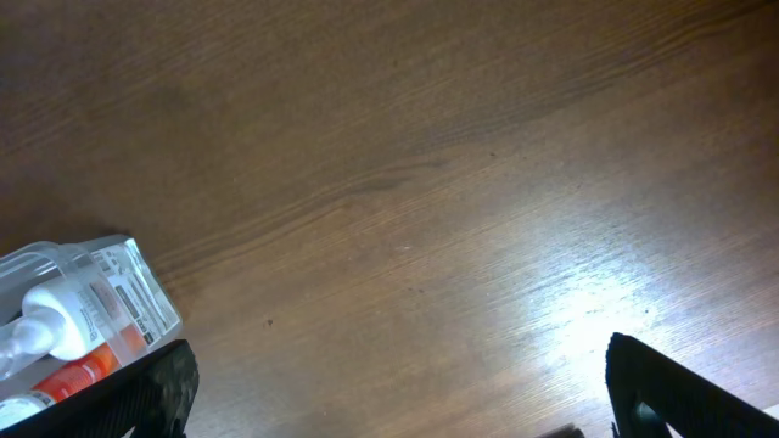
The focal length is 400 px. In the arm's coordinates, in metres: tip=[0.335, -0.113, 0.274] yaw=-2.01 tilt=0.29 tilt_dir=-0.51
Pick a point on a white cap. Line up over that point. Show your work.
White cap: pixel (39, 327)
Where the gripper would land: (382, 211)
Error right in the image ≈ -0.240 m
Error up in the image ≈ -0.067 m
Image right, in the arm's axes = (cos(yaw), sin(yaw)) = (cos(-2.01), sin(-2.01)) = (-0.425, -0.905)
Image up, in the arm's axes = (-sin(yaw), cos(yaw)) = (0.905, -0.425)
Move = error right * image right + error up * image up = -0.240 * (-0.425, -0.905) + (-0.067) * (0.905, -0.425) = (0.041, 0.246) m
Goal = tip + move = (0.335, -0.113) + (0.041, 0.246) = (0.376, 0.133) m
Length of the move = sqrt(0.041^2 + 0.246^2) = 0.249 m
Lined up before the move (within 0.02 m)? 0.249 >= 0.02, so no
